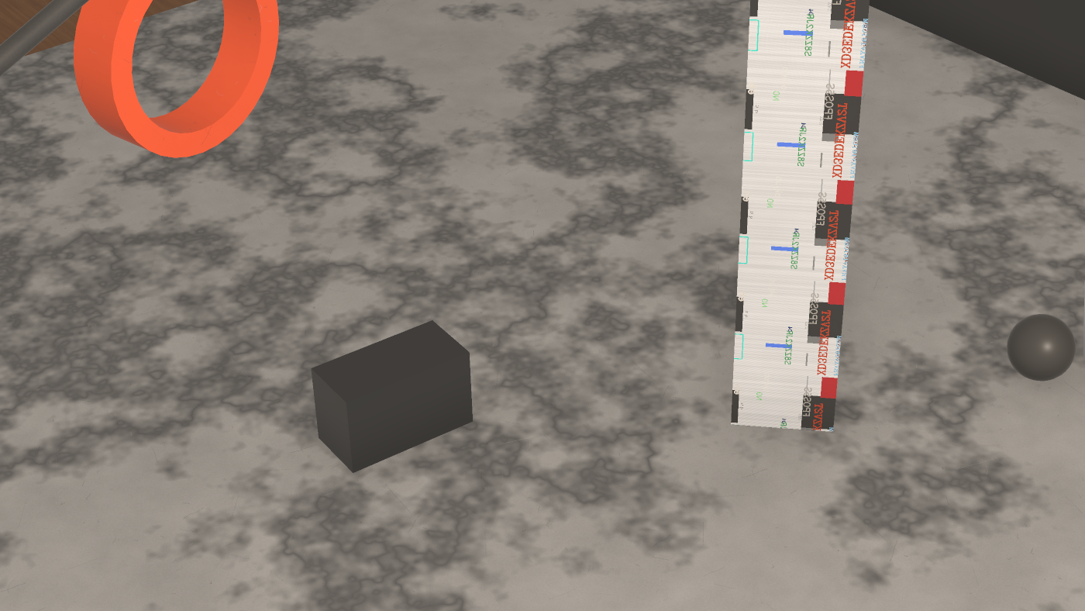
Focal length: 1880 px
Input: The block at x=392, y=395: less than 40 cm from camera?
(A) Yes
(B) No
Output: B
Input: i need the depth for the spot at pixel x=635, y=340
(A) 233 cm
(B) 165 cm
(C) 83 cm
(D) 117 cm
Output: D
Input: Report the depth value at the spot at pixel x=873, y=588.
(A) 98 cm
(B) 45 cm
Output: A
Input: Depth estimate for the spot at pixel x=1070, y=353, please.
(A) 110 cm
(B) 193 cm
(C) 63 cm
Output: A
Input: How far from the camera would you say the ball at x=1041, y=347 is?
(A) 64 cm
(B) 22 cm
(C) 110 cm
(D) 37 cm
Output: C
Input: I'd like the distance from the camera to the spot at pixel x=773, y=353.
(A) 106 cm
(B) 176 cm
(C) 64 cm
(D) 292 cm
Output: A
